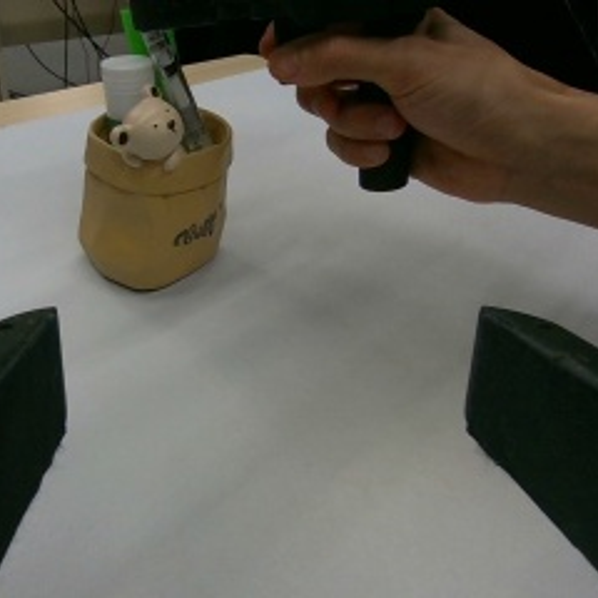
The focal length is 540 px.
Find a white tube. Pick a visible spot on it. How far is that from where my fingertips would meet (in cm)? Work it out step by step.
Where the fingertips would meet: at (269, 335), depth: about 11.4 cm
White tube: at (125, 83), depth: about 24.9 cm
Forward = object depth - fingertip depth = 24.9 - 11.4 = 13.5 cm
Right of the fingertips: about -5.5 cm
Down from the fingertips: about -10.7 cm
Straight-line distance = sqrt(forward^2 + right^2 + down^2) = sqrt(13.5^2 + (-5.5)^2 + (-10.7)^2) = 18.1 cm
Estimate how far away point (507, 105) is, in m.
0.214
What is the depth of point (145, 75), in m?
0.252
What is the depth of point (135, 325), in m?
0.280
